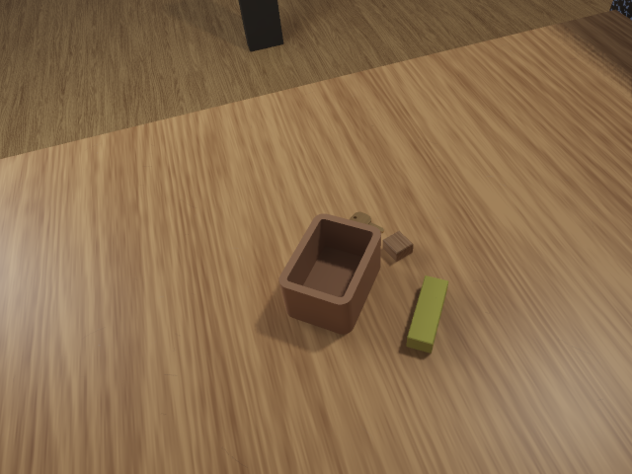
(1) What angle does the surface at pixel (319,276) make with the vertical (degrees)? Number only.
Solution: 90
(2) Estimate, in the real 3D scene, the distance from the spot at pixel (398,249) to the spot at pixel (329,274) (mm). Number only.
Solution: 78
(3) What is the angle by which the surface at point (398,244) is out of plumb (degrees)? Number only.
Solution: 89
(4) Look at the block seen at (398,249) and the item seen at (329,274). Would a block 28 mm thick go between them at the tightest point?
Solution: nope
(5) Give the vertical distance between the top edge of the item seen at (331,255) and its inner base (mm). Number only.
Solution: 45
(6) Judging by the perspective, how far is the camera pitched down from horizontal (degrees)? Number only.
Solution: 49
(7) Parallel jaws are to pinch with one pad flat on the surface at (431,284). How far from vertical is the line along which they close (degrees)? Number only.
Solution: 0
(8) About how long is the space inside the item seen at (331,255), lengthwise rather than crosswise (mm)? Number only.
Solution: 84
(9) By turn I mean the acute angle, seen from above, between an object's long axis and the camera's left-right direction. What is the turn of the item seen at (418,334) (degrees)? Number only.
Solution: 70
